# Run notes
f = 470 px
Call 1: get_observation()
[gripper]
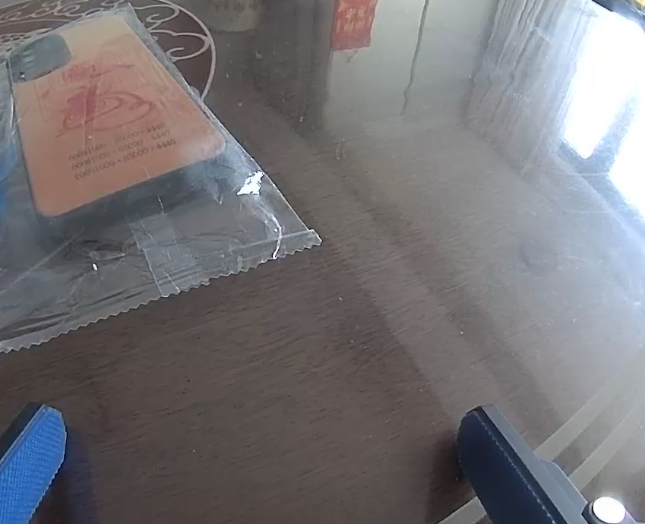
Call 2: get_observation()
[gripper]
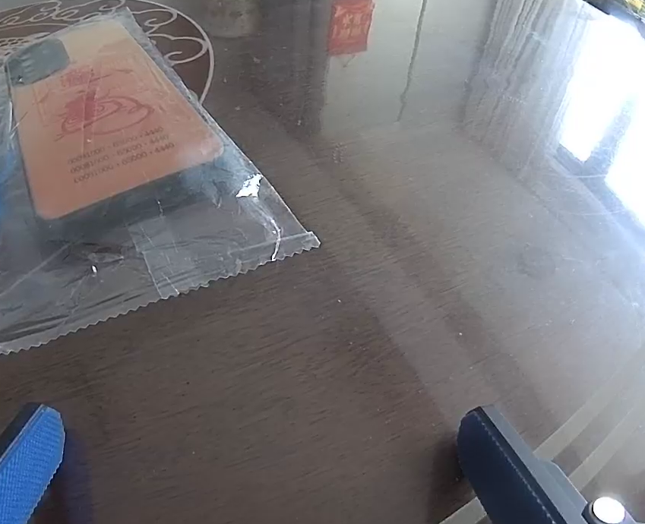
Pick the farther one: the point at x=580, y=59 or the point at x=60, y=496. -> point at x=580, y=59
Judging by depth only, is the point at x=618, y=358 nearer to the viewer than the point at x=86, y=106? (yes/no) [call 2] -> Yes.
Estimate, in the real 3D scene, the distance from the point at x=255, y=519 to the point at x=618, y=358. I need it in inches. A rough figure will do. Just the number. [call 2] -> 5
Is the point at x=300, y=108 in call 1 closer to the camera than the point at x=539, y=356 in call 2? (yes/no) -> No.
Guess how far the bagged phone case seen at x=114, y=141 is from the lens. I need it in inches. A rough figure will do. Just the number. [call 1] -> 6
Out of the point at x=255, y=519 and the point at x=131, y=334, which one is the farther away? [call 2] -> point at x=131, y=334
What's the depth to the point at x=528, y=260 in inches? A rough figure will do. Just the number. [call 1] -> 6
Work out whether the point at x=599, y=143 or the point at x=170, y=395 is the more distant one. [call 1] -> point at x=599, y=143
